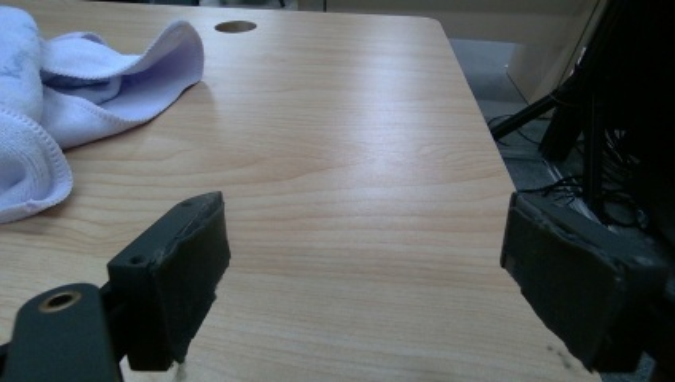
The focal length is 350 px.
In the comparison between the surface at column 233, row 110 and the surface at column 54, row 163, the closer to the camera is the surface at column 54, row 163.
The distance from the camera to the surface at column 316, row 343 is 12.5 centimetres.
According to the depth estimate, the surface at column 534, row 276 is 8.1 centimetres from the camera.
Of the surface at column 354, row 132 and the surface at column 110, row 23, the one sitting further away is the surface at column 110, row 23.
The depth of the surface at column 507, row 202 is 18.3 centimetres.
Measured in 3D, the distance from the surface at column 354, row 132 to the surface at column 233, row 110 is 9.3 centimetres.
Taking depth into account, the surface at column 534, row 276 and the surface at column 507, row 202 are 11.2 centimetres apart.
